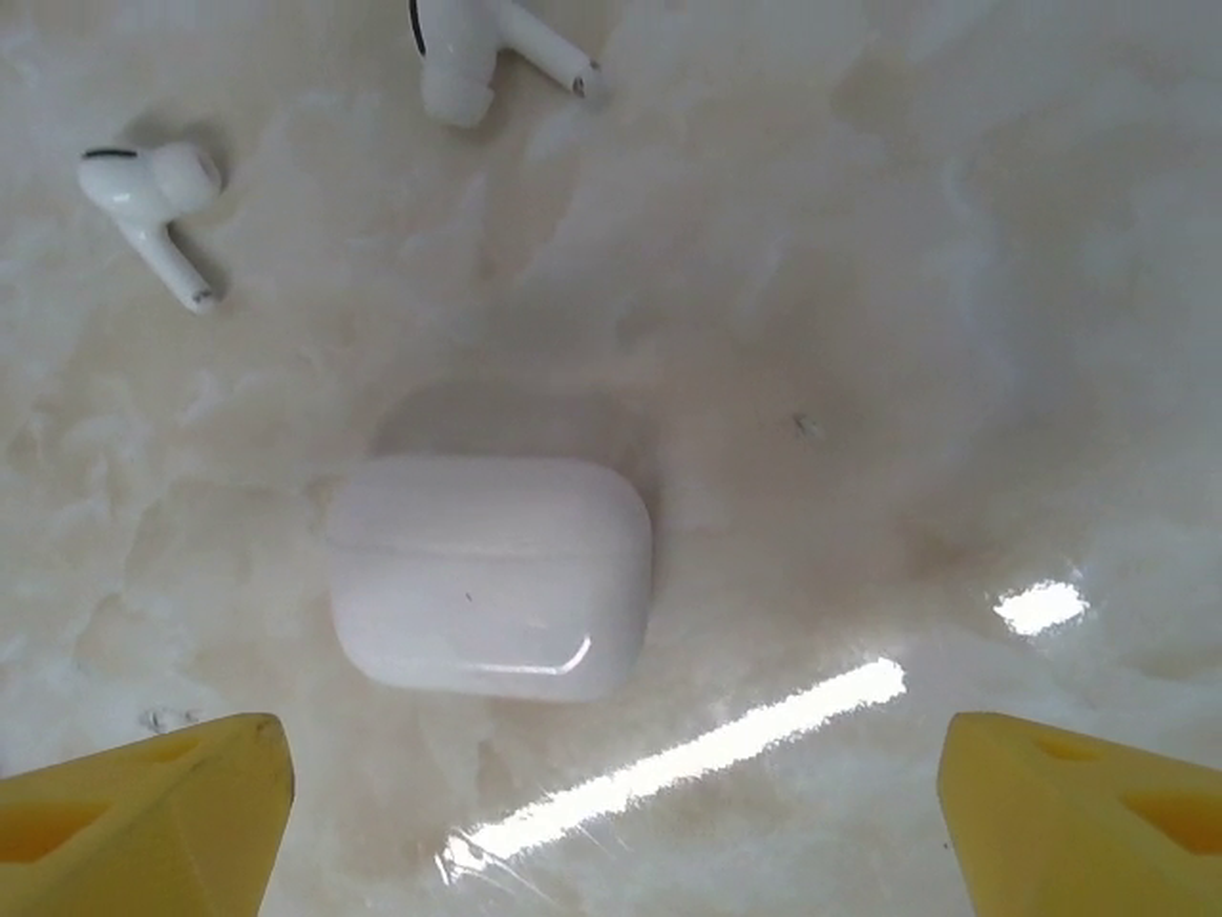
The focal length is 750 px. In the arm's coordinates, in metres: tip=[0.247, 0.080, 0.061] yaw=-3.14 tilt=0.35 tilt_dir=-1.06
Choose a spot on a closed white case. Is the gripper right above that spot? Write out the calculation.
Closed white case: at (489, 574)
Going straight down, the gripper lands at: (660, 613)
Error right in the image: about -0.030 m
Error up in the image: about 0.009 m
Image right, in the arm's axes = (cos(yaw), sin(yaw)) = (cos(-3.14), sin(-3.14)) = (-1.000, -0.002)
Image up, in the arm's axes = (-sin(yaw), cos(yaw)) = (0.002, -1.000)
Move = error right * image right + error up * image up = -0.030 * (-1.000, -0.002) + 0.009 * (0.002, -1.000) = (0.030, -0.009) m
New position = tip + move = (0.247, 0.080) + (0.030, -0.009) = (0.277, 0.071) m
Distance to move = sqrt(0.030^2 + (-0.009)^2) = 0.031 m
Lined up (within 0.02 m)? 0.031 >= 0.02, so no
